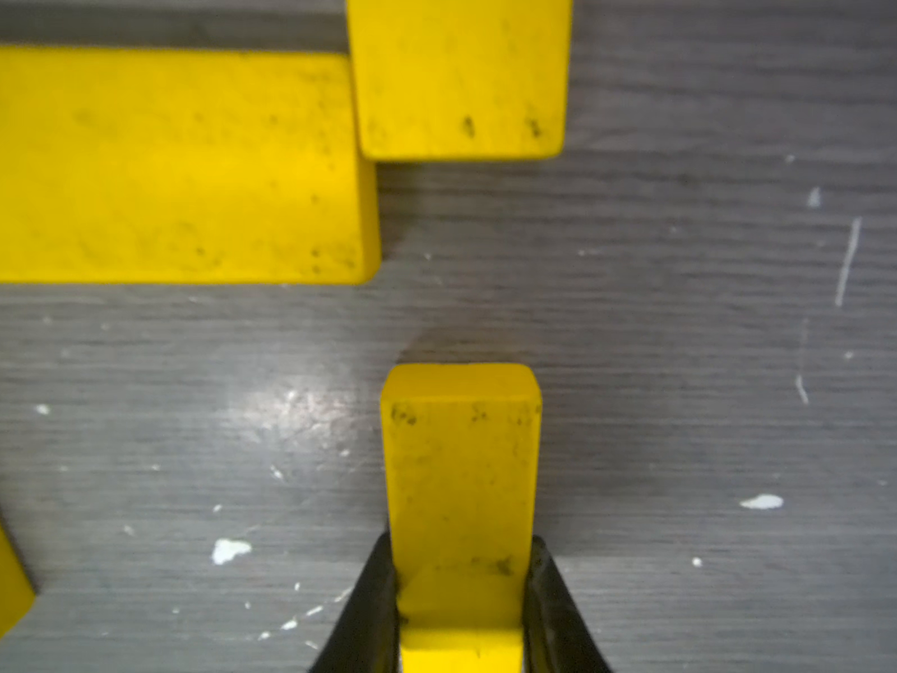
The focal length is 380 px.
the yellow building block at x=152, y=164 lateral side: left
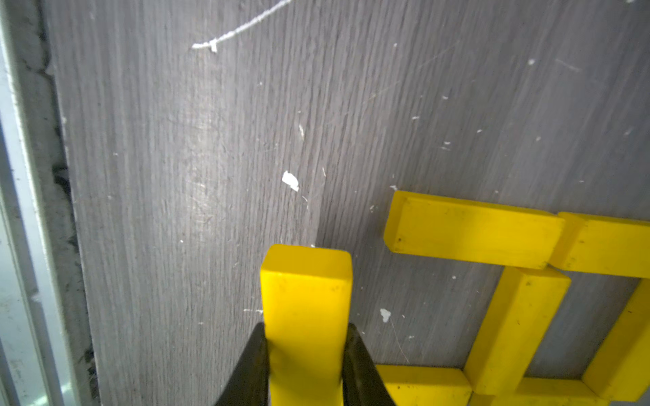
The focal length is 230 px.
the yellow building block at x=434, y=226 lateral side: right
